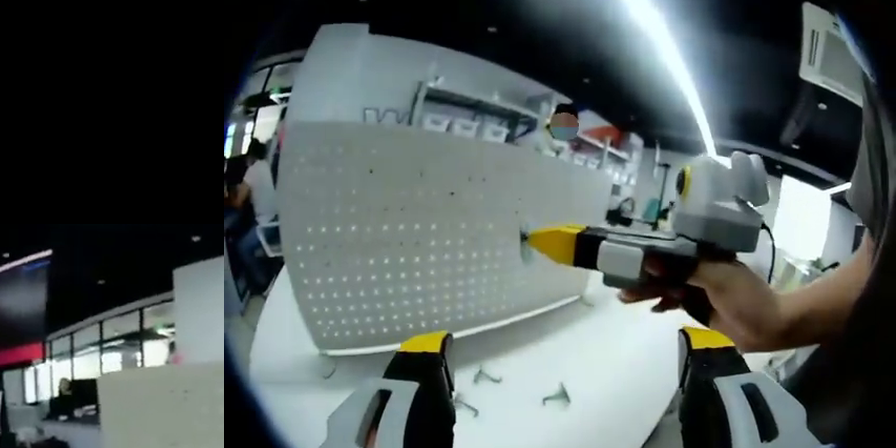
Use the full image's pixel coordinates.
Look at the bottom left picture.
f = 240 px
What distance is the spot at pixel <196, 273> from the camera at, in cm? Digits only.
288.8
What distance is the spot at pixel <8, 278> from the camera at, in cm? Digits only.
75.2
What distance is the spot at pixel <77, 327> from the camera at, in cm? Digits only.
544.8
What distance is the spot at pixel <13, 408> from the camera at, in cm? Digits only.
475.8
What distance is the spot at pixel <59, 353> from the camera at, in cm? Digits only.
579.0
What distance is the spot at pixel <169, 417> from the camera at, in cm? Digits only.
32.6
